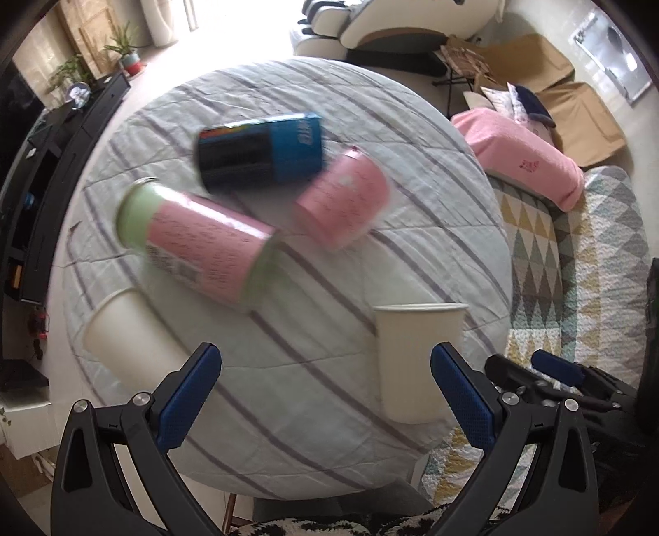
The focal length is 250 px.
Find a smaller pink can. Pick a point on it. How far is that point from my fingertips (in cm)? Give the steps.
Where the fingertips would meet: at (323, 337), depth ≈ 13.1 cm
Smaller pink can: at (342, 205), depth ≈ 17.8 cm
Forward = object depth - fingertip depth = 17.8 - 13.1 = 4.7 cm
Right of the fingertips ≈ 1.4 cm
Down from the fingertips ≈ -8.2 cm
Total distance = sqrt(forward^2 + right^2 + down^2) = sqrt(4.7^2 + 1.4^2 + (-8.2)^2) = 9.6 cm
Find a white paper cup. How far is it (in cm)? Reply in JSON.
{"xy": [124, 334], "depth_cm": 13.3}
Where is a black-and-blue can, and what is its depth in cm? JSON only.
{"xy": [280, 149], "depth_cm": 18.3}
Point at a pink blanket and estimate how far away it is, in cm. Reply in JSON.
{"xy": [509, 151], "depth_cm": 55.4}
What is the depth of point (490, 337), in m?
0.22
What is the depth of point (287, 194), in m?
0.23
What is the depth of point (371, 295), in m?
0.22
